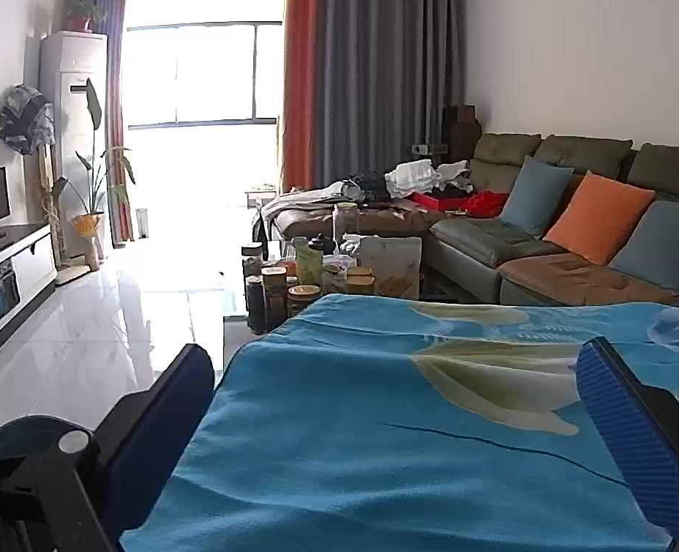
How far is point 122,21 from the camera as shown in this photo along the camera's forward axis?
8.722ft

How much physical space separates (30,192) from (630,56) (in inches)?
137.20

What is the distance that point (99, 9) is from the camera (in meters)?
2.48

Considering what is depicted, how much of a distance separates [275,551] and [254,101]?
362.7 cm

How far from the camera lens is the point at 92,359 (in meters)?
1.65

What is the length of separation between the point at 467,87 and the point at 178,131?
93.96 inches

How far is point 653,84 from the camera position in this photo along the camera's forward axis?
148.4cm

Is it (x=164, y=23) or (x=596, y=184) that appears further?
(x=164, y=23)

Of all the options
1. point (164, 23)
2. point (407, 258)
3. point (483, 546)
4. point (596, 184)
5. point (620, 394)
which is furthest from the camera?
point (164, 23)

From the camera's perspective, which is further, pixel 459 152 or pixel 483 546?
pixel 459 152

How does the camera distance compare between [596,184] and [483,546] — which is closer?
[483,546]

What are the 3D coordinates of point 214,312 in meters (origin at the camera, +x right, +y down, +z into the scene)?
(-0.612, 0.188, 2.137)

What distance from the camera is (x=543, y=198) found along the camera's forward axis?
1.87m

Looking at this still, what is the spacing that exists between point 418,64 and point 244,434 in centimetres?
344.1

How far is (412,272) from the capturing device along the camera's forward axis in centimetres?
110.5

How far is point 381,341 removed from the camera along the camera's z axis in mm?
367

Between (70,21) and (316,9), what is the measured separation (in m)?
1.88

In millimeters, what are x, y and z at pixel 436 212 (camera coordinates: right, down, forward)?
(515, -334, 2339)

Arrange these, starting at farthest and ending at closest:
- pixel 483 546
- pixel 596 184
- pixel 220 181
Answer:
pixel 220 181, pixel 596 184, pixel 483 546

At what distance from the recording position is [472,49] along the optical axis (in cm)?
305.9

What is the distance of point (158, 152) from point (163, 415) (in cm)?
382.8

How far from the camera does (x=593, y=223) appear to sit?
1.54 m

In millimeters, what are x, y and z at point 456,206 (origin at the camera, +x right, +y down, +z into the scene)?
(637, -379, 2383)
